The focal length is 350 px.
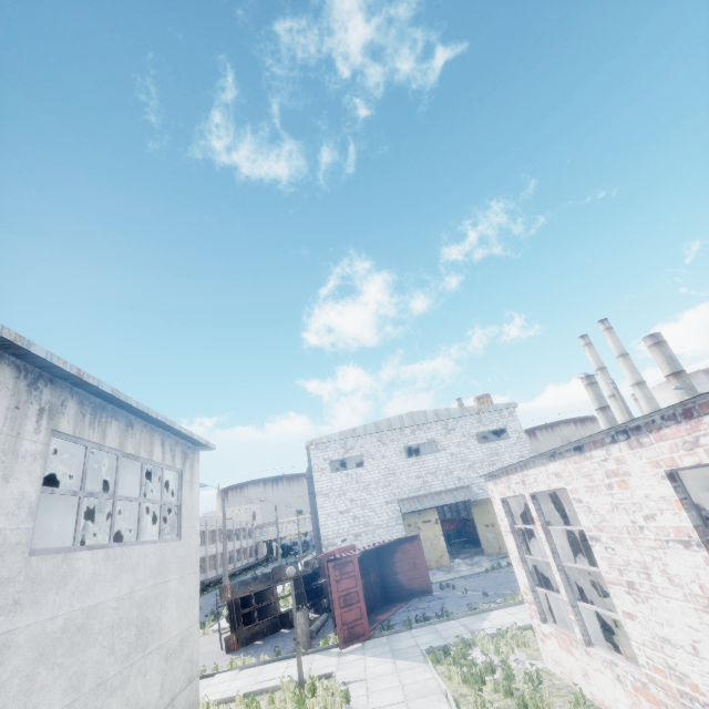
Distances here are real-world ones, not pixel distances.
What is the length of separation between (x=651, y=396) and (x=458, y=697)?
261ft

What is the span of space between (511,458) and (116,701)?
29.3 meters

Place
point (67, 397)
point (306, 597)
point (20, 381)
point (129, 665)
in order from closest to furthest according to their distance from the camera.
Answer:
point (20, 381)
point (67, 397)
point (129, 665)
point (306, 597)

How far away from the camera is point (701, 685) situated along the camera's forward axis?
5.07 metres

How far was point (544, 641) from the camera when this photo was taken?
9492 millimetres

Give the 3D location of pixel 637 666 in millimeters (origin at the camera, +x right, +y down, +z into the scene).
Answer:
(5152, 5677, 6453)

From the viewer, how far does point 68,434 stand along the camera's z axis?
6.99 m

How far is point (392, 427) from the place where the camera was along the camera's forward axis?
3081 cm

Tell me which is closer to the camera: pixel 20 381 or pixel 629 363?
pixel 20 381

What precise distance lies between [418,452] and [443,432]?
1360 cm

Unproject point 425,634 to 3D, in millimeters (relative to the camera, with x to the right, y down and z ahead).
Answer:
(2822, 11047, 14000)

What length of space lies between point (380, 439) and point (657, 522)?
25863 millimetres

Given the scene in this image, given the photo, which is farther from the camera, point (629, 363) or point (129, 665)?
point (629, 363)

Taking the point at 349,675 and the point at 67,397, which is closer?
the point at 67,397

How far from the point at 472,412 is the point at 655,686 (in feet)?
85.5

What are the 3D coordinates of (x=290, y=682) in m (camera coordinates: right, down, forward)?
(-2.01, 10.39, 11.21)

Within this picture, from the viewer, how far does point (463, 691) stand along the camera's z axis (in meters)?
9.23

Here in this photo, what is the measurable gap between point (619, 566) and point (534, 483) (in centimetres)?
247

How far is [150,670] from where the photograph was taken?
8234mm

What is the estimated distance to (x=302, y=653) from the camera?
14477mm

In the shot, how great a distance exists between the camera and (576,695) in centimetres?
773

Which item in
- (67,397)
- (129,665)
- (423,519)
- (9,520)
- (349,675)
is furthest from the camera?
(423,519)

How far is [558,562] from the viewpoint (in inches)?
329
